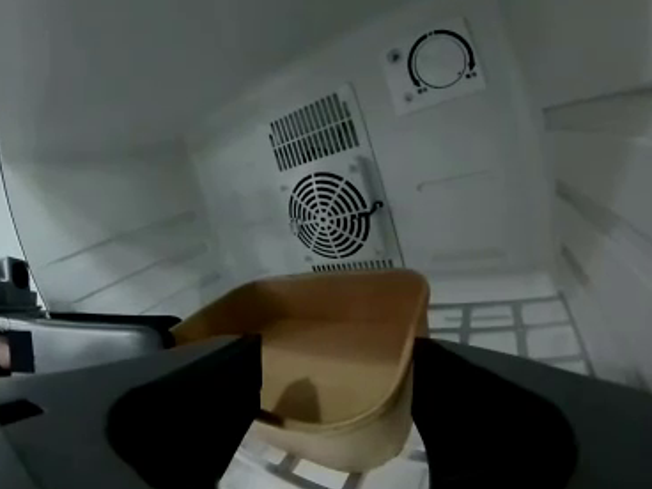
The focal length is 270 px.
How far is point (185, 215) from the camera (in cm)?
29.8
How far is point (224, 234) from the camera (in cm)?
32.4
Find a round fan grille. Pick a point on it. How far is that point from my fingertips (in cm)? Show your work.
Where the fingertips would meet: at (312, 338), depth: about 10.7 cm
Round fan grille: at (330, 213), depth: about 22.7 cm
Ahead = object depth - fingertip depth = 22.7 - 10.7 = 12.0 cm
Right of the fingertips: about 0.8 cm
Down from the fingertips: about -5.2 cm
Distance = sqrt(ahead^2 + right^2 + down^2) = sqrt(12.0^2 + 0.8^2 + (-5.2)^2) = 13.1 cm
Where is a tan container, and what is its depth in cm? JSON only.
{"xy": [337, 335], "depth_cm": 14.6}
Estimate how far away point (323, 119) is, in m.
0.220
